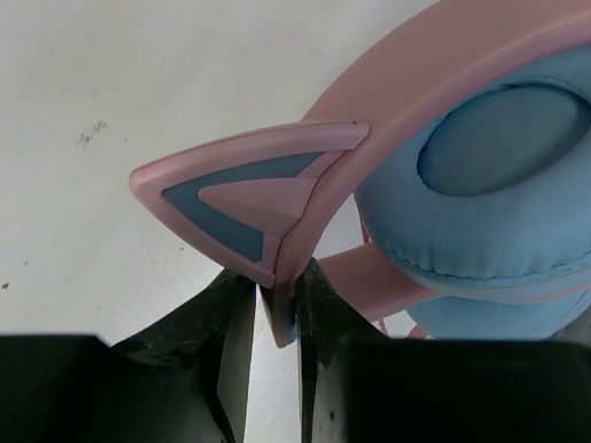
[INFO] farthest of point (458, 22) and point (160, 35): point (160, 35)
[INFO] the blue earcup at (505, 182)/point (242, 129) closer to camera: the blue earcup at (505, 182)
[INFO] viewer distance to point (465, 238): 11.8 cm
[INFO] distance from camera to point (413, 292): 14.7 cm
[INFO] straight-line distance point (160, 35) to the blue earcup at (505, 182): 31.0 cm
[INFO] point (207, 260) observed depth: 34.7 cm
[INFO] distance between point (413, 292) and point (458, 22): 8.2 cm
